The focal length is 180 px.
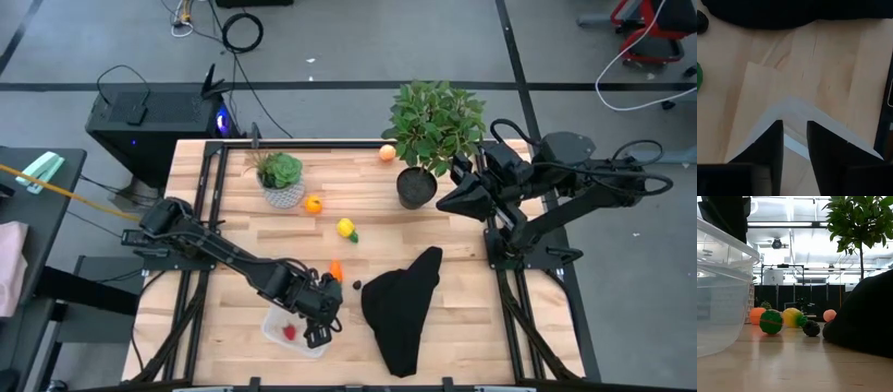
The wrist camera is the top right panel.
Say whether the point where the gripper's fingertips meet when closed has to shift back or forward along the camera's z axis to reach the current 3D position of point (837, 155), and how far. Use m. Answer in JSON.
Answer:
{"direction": "back", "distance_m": 0.043}

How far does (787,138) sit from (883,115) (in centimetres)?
14.2

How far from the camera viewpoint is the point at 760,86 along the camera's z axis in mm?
202

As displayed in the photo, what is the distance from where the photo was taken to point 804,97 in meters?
0.22

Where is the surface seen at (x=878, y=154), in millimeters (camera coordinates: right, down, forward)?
(116, 79, 256)

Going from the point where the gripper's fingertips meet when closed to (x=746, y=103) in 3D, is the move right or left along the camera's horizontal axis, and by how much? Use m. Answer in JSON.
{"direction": "left", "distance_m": 0.055}

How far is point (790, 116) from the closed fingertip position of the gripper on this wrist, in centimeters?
10.5

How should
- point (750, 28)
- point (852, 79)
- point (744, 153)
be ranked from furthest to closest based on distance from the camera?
point (852, 79) > point (750, 28) > point (744, 153)

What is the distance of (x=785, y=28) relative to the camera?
207mm

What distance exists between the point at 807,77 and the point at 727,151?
0.419ft

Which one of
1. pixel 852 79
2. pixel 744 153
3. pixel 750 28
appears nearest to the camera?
pixel 744 153

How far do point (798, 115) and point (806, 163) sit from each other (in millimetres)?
61

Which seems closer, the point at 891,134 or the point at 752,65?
the point at 752,65

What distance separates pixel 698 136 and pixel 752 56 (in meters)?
0.11

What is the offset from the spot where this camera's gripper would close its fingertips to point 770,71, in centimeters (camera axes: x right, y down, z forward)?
(-3.0, -5.1, 9.6)

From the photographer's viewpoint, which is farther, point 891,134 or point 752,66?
point 891,134

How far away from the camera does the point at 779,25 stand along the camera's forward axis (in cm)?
20.0

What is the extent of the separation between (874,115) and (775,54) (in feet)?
0.53

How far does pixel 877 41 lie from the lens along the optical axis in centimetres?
25.9

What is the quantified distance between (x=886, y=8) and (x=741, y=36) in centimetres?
18.2

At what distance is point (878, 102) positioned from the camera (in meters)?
0.26

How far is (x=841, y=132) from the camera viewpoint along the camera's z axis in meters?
0.24

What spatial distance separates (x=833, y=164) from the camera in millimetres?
69

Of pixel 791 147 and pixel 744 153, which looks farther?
pixel 791 147

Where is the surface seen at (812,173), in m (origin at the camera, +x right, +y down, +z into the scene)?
(0.022, 0.096, 0.225)

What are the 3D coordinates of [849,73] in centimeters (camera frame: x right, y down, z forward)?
(7.3, -3.3, 24.4)

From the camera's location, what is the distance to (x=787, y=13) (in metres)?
0.19
